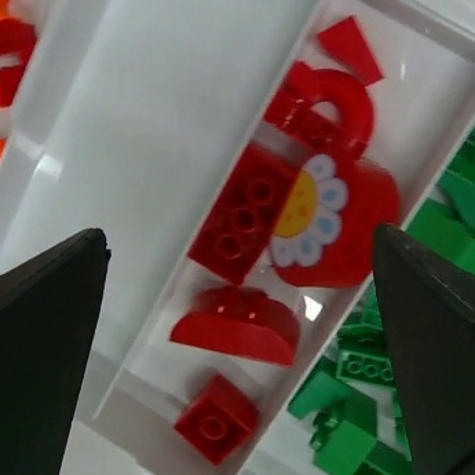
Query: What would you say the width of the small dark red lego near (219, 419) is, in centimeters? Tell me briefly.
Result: The real width of the small dark red lego near (219, 419) is roughly 3.8 centimeters.
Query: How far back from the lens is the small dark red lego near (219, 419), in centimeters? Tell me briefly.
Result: The small dark red lego near (219, 419) lies at roughly 28.7 centimeters from the camera.
